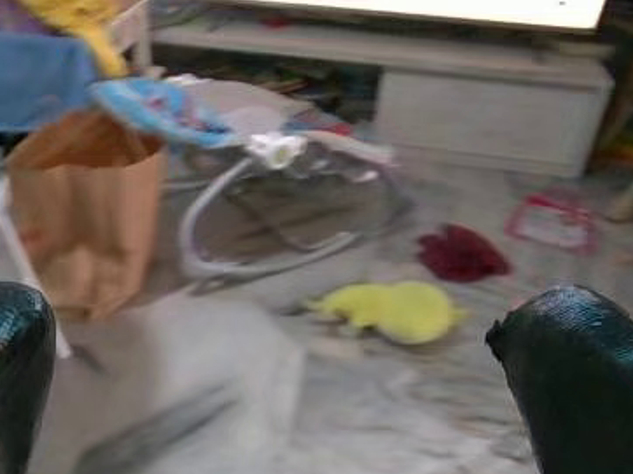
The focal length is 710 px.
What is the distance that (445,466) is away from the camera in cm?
113.6

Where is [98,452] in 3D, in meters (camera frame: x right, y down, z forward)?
(-0.343, 0.340, 1.077)

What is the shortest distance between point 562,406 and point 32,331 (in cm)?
6.6

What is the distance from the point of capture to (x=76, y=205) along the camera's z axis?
124.5cm

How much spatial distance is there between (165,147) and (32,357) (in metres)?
1.260

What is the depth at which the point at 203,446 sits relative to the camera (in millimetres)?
1112

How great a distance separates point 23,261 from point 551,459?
1.147 meters

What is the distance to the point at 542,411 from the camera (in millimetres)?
95

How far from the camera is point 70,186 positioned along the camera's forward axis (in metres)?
1.219

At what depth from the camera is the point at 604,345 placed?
0.281 ft

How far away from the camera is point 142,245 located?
1343mm

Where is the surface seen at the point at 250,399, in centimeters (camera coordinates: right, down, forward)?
(-11.3, 28.0, 121.2)

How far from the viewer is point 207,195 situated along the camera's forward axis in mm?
1369

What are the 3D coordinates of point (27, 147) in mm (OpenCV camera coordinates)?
(-520, -162, 1239)

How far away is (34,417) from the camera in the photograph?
3.52 inches
